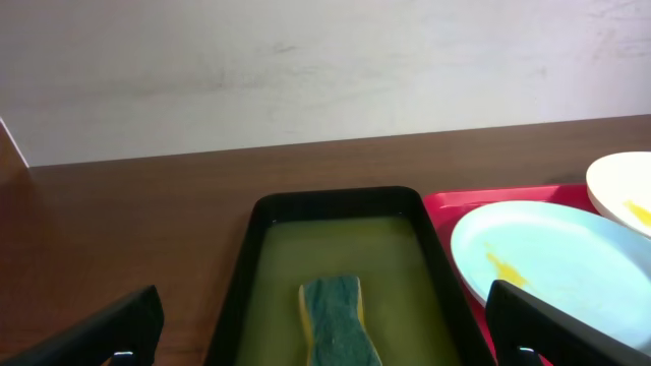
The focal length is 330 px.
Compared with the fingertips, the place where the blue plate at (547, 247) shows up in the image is higher.
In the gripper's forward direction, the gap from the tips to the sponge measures 0.09 m.
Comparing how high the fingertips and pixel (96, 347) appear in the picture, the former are higher.
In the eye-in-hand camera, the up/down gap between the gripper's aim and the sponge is 0.13 m down.
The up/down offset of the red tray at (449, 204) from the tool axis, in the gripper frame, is 0.13 m down.
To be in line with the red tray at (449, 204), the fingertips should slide 0.15 m right.
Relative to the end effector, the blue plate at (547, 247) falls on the right.
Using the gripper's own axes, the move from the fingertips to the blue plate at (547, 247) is 0.23 m right, 0.13 m down and 0.20 m forward.
